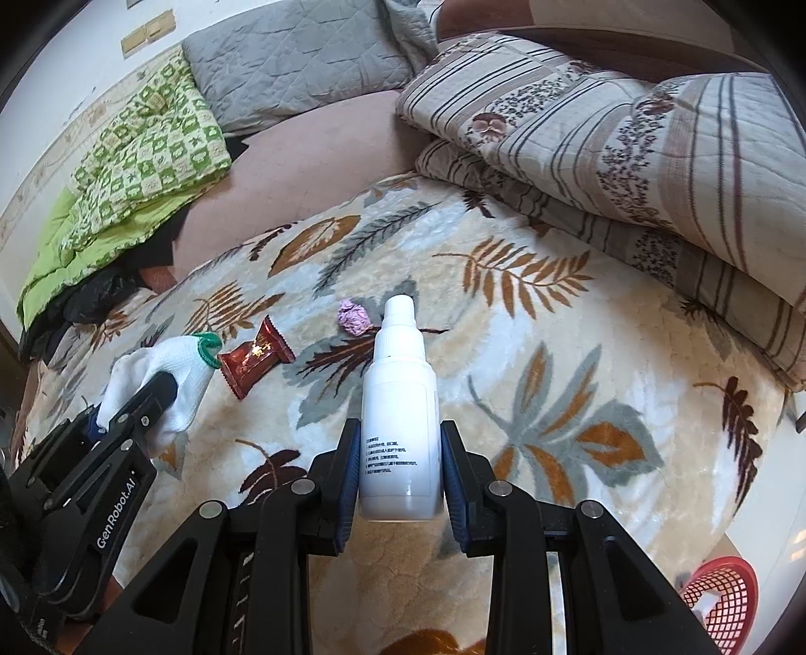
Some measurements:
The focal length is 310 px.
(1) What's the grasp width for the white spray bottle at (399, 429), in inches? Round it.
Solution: roughly 1 inch
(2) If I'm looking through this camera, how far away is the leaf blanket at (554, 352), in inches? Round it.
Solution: 9 inches.
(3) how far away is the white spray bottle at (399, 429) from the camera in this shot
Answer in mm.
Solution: About 99 millimetres.
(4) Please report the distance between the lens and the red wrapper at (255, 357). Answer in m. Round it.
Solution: 0.26 metres, roughly.
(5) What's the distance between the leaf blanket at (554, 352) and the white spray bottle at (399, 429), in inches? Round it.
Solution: The distance is about 7 inches.
